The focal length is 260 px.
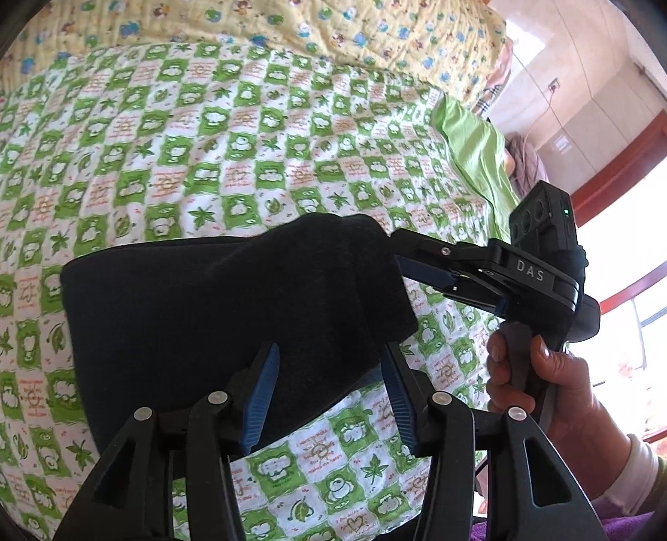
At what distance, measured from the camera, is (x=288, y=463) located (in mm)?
173

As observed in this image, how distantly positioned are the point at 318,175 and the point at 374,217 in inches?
3.58

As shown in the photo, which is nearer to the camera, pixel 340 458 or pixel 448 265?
pixel 448 265

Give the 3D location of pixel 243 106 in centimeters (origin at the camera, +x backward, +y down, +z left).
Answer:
(-29.7, -22.7, 12.2)

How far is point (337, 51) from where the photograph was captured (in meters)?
0.382

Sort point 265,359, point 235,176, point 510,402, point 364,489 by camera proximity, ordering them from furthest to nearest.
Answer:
1. point 235,176
2. point 364,489
3. point 510,402
4. point 265,359

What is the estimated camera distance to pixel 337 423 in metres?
0.209

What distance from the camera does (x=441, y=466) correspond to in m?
0.047

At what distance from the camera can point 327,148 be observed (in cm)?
34.9

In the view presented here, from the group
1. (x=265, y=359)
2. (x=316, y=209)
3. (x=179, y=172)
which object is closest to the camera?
(x=265, y=359)

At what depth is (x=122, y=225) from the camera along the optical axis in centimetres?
18.8

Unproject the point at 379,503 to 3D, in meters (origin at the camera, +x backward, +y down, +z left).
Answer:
(-0.180, 0.227, -0.046)

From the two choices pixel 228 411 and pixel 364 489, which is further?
pixel 364 489

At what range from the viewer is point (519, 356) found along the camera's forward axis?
14.6cm

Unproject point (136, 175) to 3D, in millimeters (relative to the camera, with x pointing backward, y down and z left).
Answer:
(-209, -102, 207)

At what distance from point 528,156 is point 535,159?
51 mm

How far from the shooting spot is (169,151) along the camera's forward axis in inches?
9.29

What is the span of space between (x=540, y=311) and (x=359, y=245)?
131 mm

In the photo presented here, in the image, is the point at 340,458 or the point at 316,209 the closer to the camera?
the point at 340,458

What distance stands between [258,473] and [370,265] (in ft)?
0.603

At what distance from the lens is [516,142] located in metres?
1.163

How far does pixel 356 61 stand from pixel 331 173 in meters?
0.313

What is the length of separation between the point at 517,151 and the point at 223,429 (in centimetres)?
174.8
